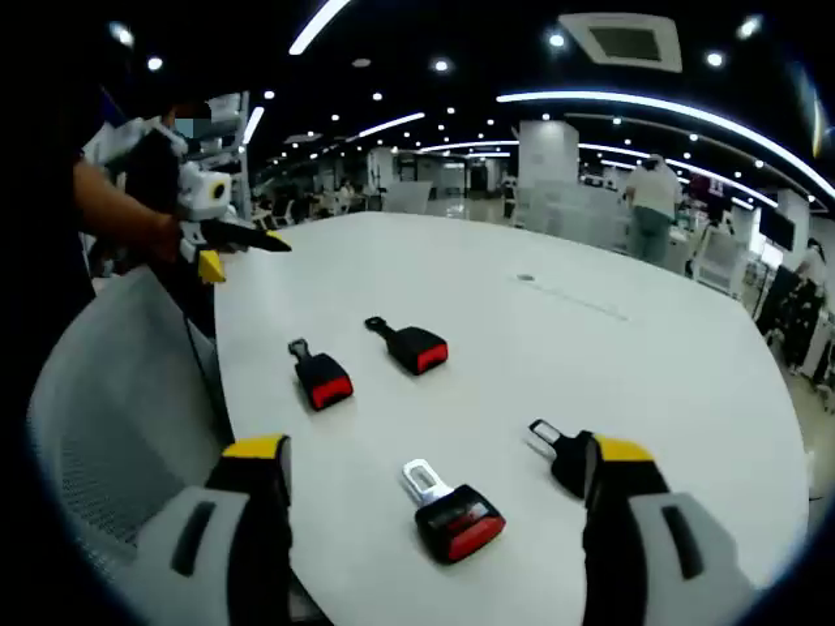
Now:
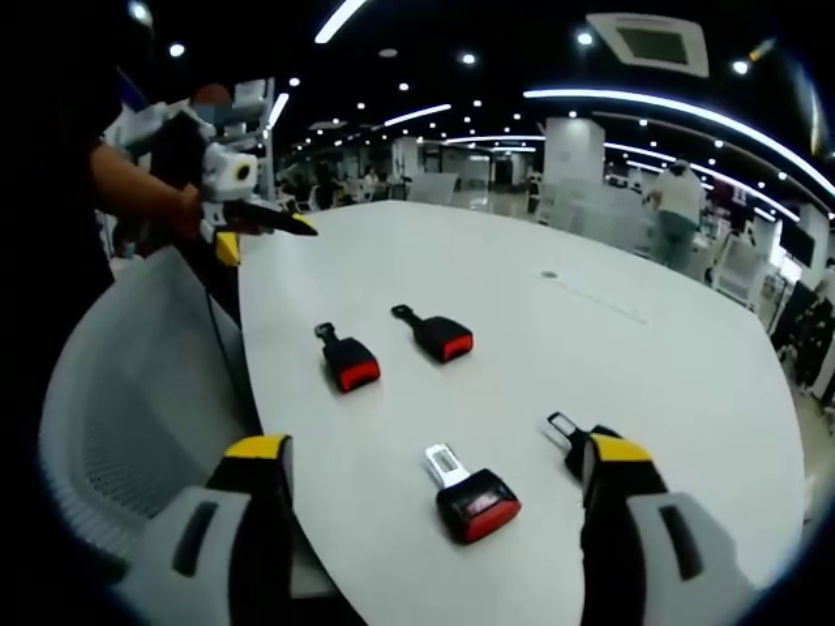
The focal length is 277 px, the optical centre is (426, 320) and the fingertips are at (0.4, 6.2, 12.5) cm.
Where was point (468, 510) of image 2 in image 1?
[450, 529]
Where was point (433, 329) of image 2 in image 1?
[407, 340]
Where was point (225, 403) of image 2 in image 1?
[203, 420]
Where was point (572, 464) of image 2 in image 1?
[558, 474]
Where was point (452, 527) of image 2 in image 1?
[433, 546]
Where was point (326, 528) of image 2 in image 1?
[307, 549]
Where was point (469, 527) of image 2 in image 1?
[451, 546]
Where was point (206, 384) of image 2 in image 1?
[185, 403]
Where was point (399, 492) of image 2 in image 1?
[379, 511]
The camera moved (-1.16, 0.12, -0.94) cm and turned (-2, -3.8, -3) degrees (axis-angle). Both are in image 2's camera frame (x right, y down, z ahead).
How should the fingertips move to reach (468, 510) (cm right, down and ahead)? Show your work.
Match in image 1: (450, 529)
Lens distortion: too large to triangulate
Estimated depth ≈ 14.8 cm
Right of the camera ≈ 2.7 cm
Down from the camera ≈ 12.5 cm
From the fingertips = (right, down, depth) − fingertips = (2.7, 12.5, 14.8) − (0.4, 6.2, 12.5) = (2.3, 6.3, 2.3) cm
Between the fingers? no
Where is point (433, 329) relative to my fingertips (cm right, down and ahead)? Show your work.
Match in image 1: (407, 340)
Lens distortion: small
With the camera's turn undone = (407, 340) rotated by (2, 3.8, 3) degrees = (425, 330)
Parallax in x = 425 − 433 = -8 px, too small to triangulate
Estimated depth ≈ 33.8 cm
Right of the camera = (x − centre x) × depth ÷ focal length = (433 − 426) × 33.8 ÷ 277 = 0.9 cm
Down from the camera = (y − centre y) × depth ÷ focal length = (329 − 320) × 33.8 ÷ 277 = 1.1 cm
From the fingertips = (right, down, depth) − fingertips = (0.9, 1.1, 33.8) − (0.4, 6.2, 12.5) = (0.5, -5.1, 21.3) cm
Between the fingers? no
